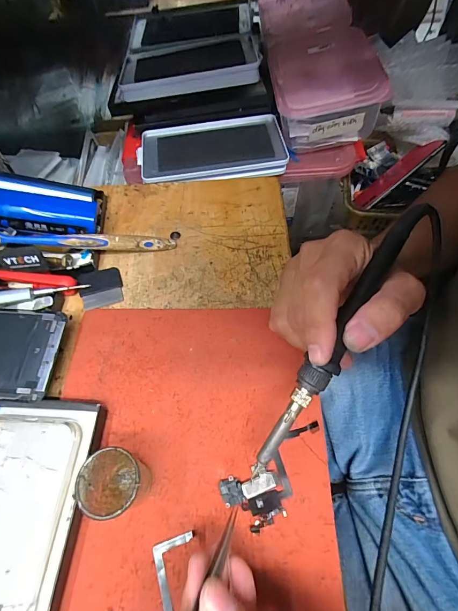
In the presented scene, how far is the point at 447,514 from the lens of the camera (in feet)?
1.055

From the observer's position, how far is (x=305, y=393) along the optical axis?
210mm

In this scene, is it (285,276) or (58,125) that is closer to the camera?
(285,276)

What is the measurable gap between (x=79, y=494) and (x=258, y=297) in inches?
7.90

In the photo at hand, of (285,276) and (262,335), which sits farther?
(262,335)

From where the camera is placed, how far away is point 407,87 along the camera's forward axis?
1.591ft

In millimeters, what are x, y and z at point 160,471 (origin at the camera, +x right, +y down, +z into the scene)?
(-49, 117, 239)

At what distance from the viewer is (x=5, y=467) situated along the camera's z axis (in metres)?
0.242

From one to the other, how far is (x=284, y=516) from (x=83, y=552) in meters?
0.130

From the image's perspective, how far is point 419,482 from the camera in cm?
33.3

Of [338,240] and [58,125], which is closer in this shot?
[338,240]

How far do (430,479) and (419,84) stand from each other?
519 millimetres

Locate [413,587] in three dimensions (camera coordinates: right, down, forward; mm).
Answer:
(178, 272, 335)

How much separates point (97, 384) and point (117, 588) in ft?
0.433

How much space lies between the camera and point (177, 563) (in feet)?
0.700

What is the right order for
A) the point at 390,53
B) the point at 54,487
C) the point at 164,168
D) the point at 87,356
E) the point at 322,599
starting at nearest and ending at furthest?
the point at 322,599, the point at 54,487, the point at 87,356, the point at 164,168, the point at 390,53

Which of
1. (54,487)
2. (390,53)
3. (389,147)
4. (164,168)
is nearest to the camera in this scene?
(54,487)

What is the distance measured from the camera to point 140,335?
11.49 inches

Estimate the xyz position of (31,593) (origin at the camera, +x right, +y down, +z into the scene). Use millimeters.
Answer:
(-118, 172, 203)

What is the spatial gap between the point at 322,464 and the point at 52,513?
7.31 inches

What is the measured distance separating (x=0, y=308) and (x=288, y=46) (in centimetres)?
47.1

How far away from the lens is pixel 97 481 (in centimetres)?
21.3

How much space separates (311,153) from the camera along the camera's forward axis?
45.1 cm
